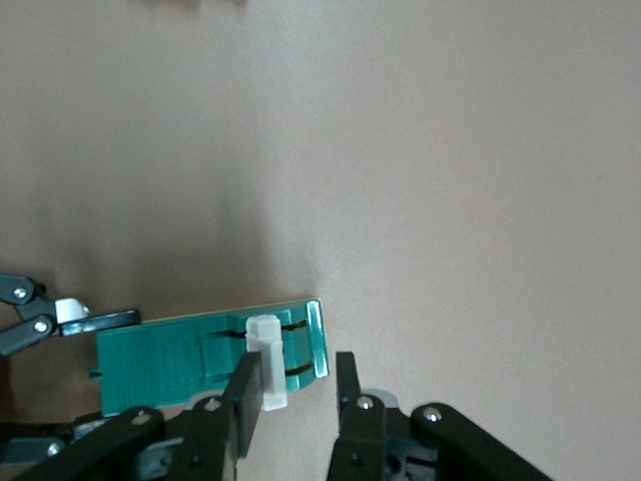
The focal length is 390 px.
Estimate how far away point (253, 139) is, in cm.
24.6
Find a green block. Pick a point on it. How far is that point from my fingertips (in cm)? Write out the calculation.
Where the fingertips would meet: pixel (297, 383), depth: about 16.4 cm
Green block: pixel (156, 363), depth: about 19.9 cm
Forward = object depth - fingertip depth = 19.9 - 16.4 = 3.5 cm
Right of the fingertips: about -7.5 cm
Down from the fingertips: about 0.3 cm
Total distance = sqrt(forward^2 + right^2 + down^2) = sqrt(3.5^2 + (-7.5)^2 + 0.3^2) = 8.3 cm
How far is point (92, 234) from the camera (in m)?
0.23
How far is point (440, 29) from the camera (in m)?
0.27
